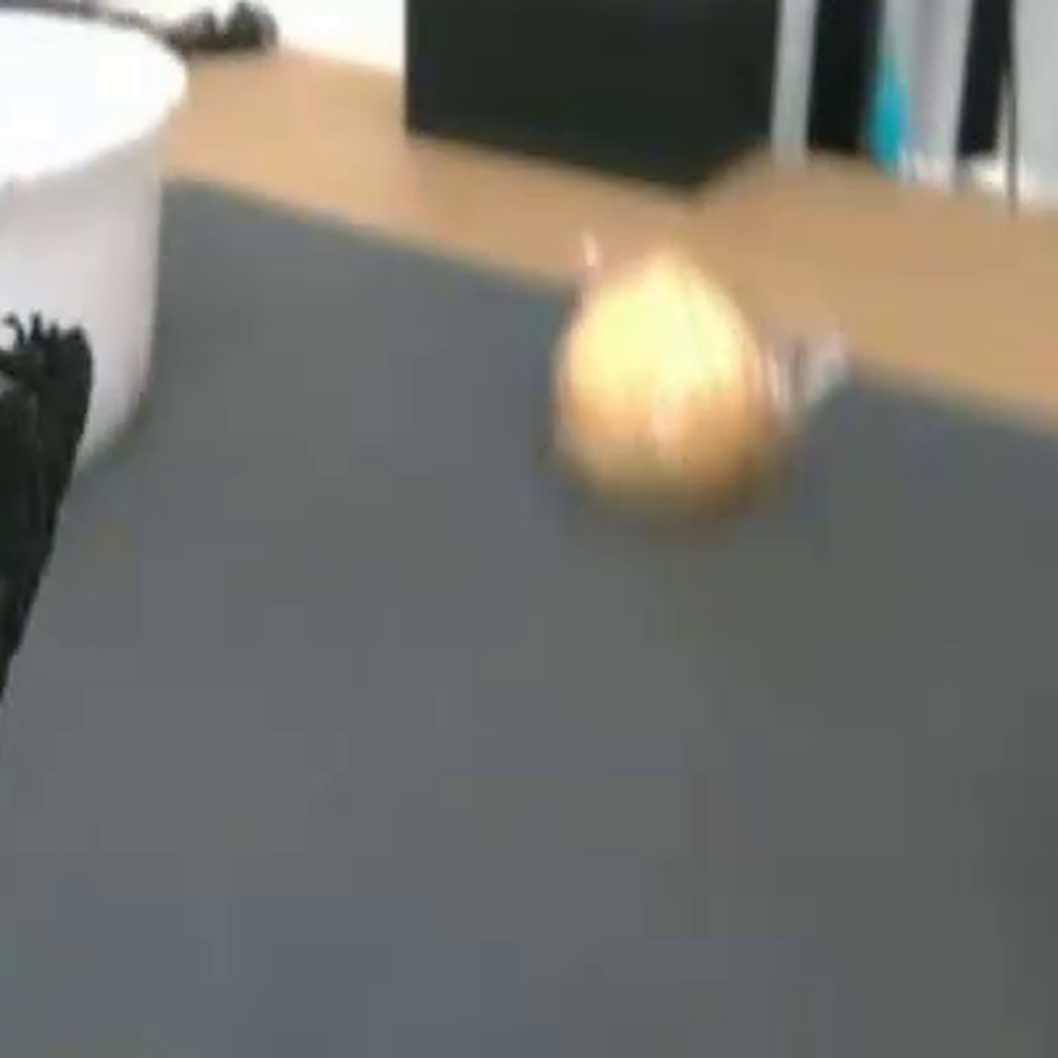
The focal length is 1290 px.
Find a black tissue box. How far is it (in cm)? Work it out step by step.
Location: (567, 51)
Edges: (407, 26), (772, 71)
Span in the image = √((772 − 407)² + (71 − 26)²) = 368 px
Physical span ≈ 22.5 cm
Distance = focal length × physical span / span in the image = 1290 × 22.5 / 368 = 78.9 cm
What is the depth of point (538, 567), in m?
0.420
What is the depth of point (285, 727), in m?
0.354
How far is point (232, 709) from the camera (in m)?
0.360
